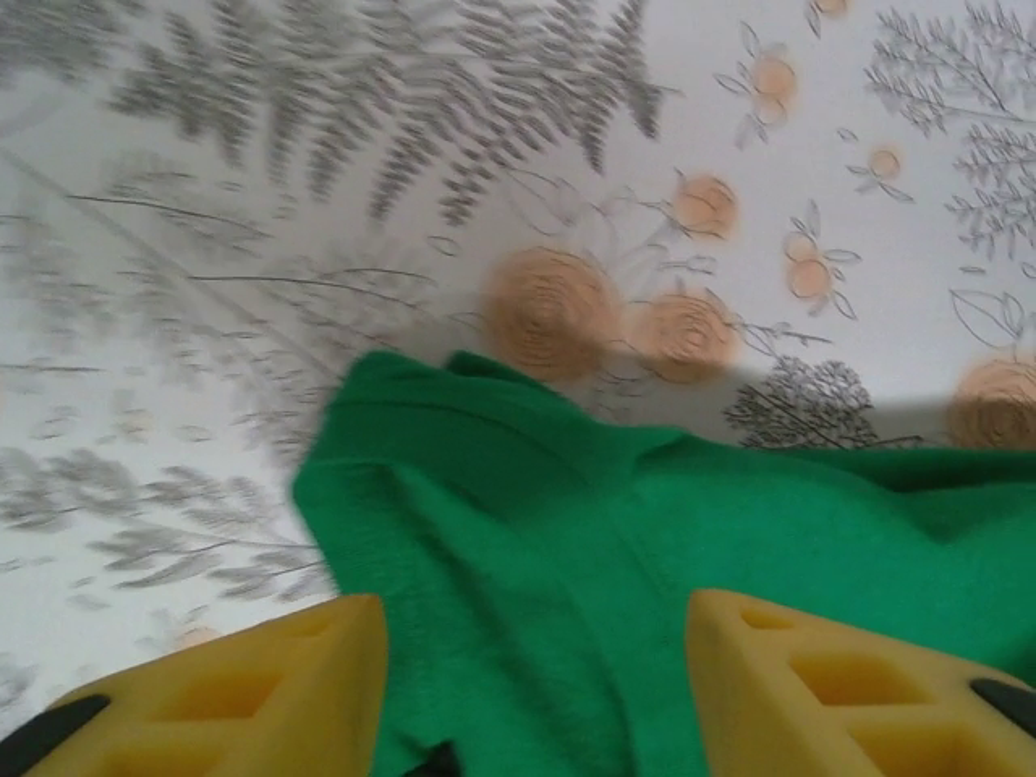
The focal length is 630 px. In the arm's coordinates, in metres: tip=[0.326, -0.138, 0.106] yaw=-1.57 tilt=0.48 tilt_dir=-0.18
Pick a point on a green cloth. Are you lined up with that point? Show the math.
Green cloth: at (534, 541)
Where the gripper would land: (512, 541)
Offset right in the picture: about 0.005 m
Offset up in the picture: about 0.000 m
Picture right, in the arm's axes = (cos(yaw), sin(yaw)) = (cos(-1.57), sin(-1.57)) = (0.001, -1.000)
Picture up, in the arm's axes = (-sin(yaw), cos(yaw)) = (1.000, 0.001)
Move = offset right * picture right + offset up * picture up = 0.005 * (0.001, -1.000) + 0.000 * (1.000, 0.001) = (0.000, -0.005) m
New position = tip + move = (0.326, -0.138) + (0.000, -0.005) = (0.326, -0.143) m
Distance to move = sqrt(0.000^2 + (-0.005)^2) = 0.005 m
Lined up (within 0.02 m)? 0.005 < 0.02, so yes
